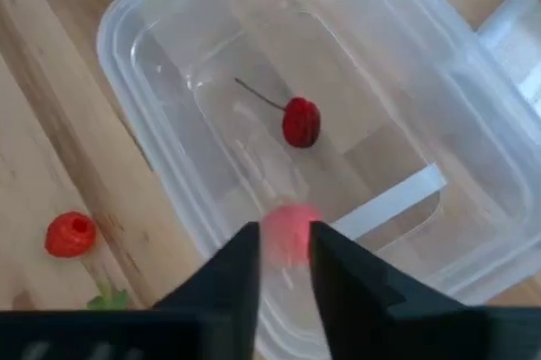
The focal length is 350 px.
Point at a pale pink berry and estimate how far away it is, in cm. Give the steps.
Position in the image: (289, 232)
Endpoints: (280, 264), (293, 204)
Span in pixels = sqrt((293 - 280)^2 + (264 - 204)^2) = 61 px
Physical span ≈ 3.1 cm
Distance from the camera = focal length * physical span / span in pixels = 350 * 3.1 / 61 = 17.8 cm
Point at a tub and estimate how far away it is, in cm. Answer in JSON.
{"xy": [509, 250], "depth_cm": 11.8}
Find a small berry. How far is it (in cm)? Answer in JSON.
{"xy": [72, 233], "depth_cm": 18.5}
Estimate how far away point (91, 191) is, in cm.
20.4
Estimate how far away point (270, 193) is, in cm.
18.4
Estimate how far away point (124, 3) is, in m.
0.152
